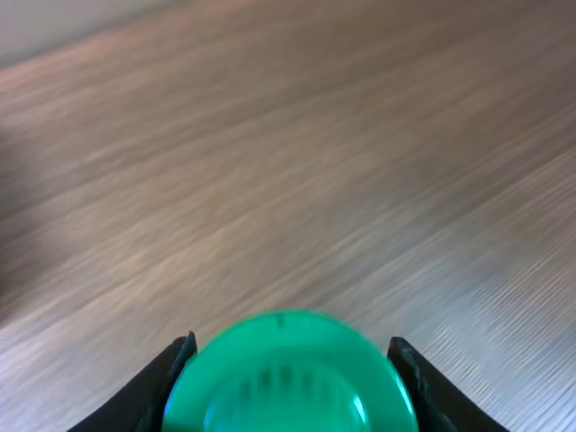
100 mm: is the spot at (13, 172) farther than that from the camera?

yes

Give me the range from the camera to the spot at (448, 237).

254 mm

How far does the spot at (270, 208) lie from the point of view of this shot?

244 mm

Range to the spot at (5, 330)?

197 mm

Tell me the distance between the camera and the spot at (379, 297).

232 mm

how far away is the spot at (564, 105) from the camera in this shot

316 mm

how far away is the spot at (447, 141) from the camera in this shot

284 mm

